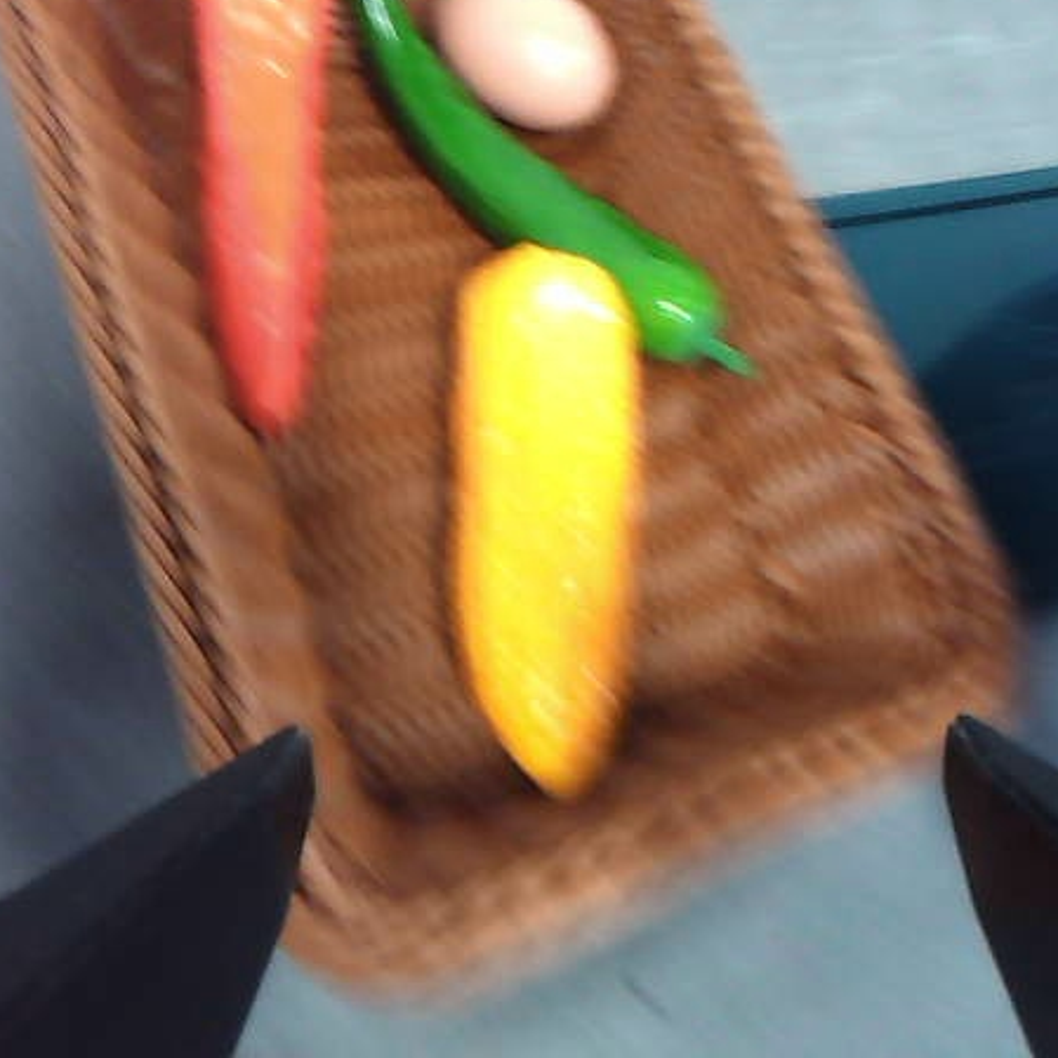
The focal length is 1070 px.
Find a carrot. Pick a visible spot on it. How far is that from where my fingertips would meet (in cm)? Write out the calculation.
Where the fingertips would meet: at (641, 750), depth ≈ 12.3 cm
Carrot: at (258, 151), depth ≈ 28.0 cm
Ahead = object depth − fingertip depth = 28.0 − 12.3 = 15.7 cm
Right of the fingertips ≈ -9.9 cm
Down from the fingertips ≈ -11.9 cm
Total distance = √(ahead² + right² + down²) = √(15.7² + (-9.9)² + (-11.9)²) = 22.0 cm
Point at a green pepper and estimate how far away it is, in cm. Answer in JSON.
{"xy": [533, 189], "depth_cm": 32.3}
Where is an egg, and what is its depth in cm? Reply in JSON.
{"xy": [526, 48], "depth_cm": 33.3}
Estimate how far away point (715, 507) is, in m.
0.326
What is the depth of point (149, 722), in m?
0.271
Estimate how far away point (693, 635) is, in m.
0.308
